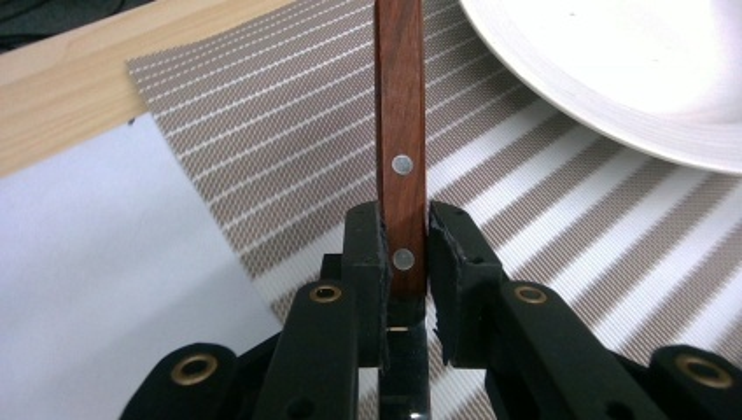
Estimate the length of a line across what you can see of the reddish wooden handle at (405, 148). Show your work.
Physical span ≈ 1.2 cm
Opposite edges: (376, 149), (424, 148)
Span in pixels = √((424 − 376)² + (149 − 148)²) = 48 px
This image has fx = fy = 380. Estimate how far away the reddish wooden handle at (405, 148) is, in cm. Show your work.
Depth = focal length × physical span / span in pixels = 380 × 1.2 / 48 = 9.5 cm
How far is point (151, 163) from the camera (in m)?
0.159
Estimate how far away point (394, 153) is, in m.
0.094
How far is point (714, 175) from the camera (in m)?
0.182
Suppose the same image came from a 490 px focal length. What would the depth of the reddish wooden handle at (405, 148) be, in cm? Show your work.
Depth = focal length × physical span / span in pixels = 490 × 1.2 / 48 = 12.2 cm
